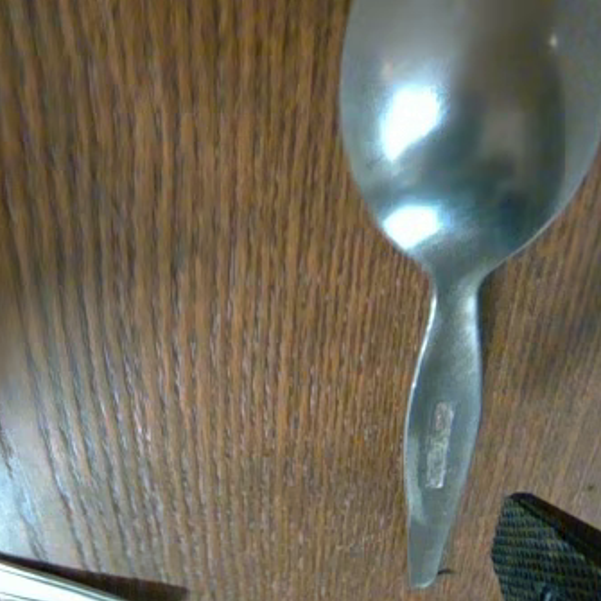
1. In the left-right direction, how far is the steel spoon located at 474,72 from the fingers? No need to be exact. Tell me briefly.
Close to 3 cm to the right.
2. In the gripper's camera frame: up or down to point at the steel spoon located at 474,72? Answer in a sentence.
The gripper should go up.
